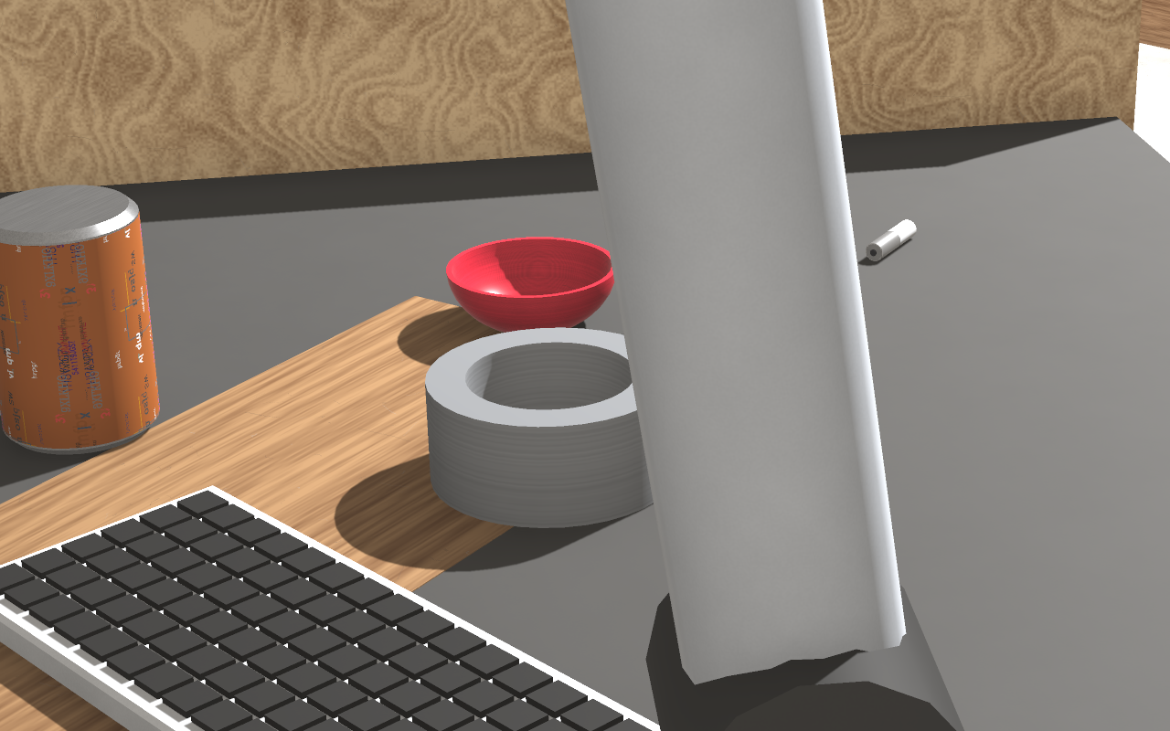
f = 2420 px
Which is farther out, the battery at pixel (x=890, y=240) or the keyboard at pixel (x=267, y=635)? the battery
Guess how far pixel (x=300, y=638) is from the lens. ~92.9 cm
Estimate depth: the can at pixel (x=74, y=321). ~110.1 cm
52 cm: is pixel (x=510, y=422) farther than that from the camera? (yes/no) yes
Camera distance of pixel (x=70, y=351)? ~110.6 cm
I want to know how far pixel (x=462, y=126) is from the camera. ~151.0 cm
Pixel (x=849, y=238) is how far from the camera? ~57.8 cm
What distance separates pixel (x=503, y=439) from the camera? ~103.4 cm
